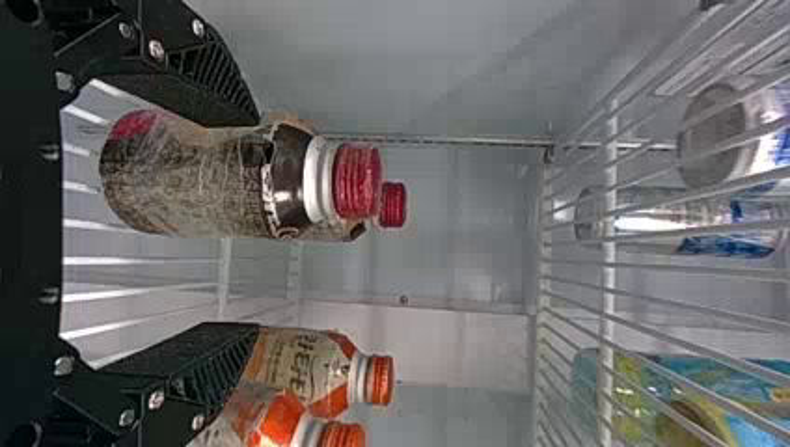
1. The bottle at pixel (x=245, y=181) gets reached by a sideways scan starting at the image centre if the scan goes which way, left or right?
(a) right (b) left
b
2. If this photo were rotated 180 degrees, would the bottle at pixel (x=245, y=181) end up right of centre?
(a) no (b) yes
b
